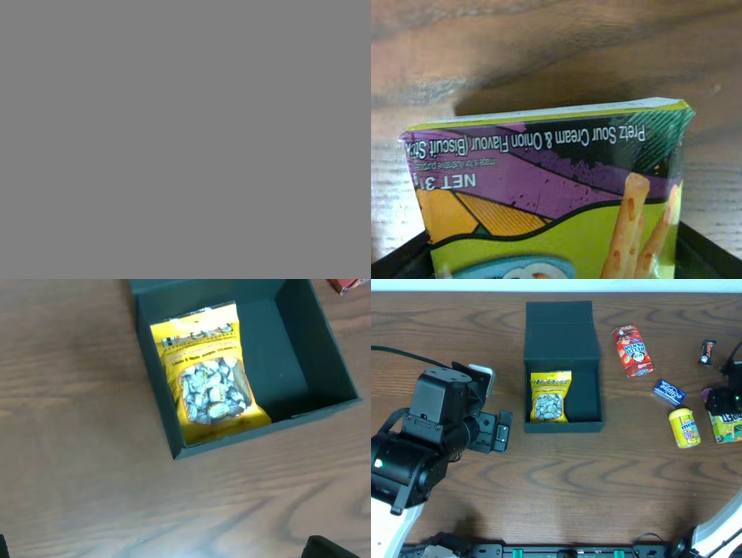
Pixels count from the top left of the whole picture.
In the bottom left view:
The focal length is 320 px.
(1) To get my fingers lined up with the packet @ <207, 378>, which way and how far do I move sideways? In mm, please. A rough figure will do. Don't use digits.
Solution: sixty-five millimetres to the right
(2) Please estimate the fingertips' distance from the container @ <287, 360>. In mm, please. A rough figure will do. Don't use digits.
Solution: three hundred ninety-six millimetres
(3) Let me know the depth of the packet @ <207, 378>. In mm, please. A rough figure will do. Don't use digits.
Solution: three hundred seventy-nine millimetres
